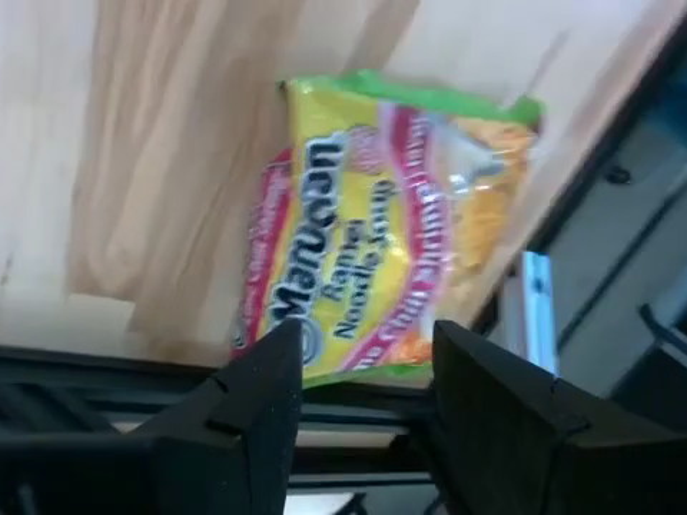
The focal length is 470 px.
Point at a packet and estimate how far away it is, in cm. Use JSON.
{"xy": [388, 186], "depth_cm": 16.3}
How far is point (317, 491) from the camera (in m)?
0.26
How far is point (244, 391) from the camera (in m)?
0.07
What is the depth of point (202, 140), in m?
0.17
